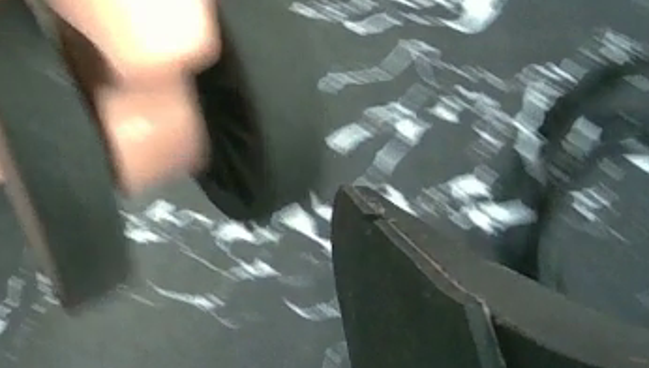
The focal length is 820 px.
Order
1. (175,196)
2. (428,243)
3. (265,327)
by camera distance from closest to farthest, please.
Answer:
(428,243) < (175,196) < (265,327)

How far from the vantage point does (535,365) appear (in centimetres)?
7.8

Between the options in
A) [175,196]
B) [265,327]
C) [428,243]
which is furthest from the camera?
[265,327]

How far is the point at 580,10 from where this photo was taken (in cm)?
41.0

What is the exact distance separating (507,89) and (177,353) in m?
0.192

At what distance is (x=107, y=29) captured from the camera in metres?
0.109

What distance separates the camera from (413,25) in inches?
14.45

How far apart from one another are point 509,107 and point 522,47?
0.094 feet

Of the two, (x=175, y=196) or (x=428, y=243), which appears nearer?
(x=428, y=243)

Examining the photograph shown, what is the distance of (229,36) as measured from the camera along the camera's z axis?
12.2 cm

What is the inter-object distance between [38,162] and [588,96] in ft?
1.119

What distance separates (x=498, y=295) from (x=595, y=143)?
1.114ft

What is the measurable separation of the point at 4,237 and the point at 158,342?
0.076 meters

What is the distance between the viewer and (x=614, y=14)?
0.420 metres

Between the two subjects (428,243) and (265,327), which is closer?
(428,243)

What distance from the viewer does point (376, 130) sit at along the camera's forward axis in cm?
36.4

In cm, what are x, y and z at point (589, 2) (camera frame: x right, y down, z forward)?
(12.4, -8.7, 41.2)

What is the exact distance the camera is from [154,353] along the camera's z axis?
0.327 metres

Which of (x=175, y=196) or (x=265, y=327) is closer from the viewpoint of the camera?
(x=175, y=196)

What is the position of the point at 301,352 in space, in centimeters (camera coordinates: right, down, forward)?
(-1.2, 7.1, 35.9)

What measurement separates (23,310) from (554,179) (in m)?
0.246

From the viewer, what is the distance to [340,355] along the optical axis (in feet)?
1.207

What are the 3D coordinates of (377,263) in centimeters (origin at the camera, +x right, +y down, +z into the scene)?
(0.7, 1.2, 12.6)
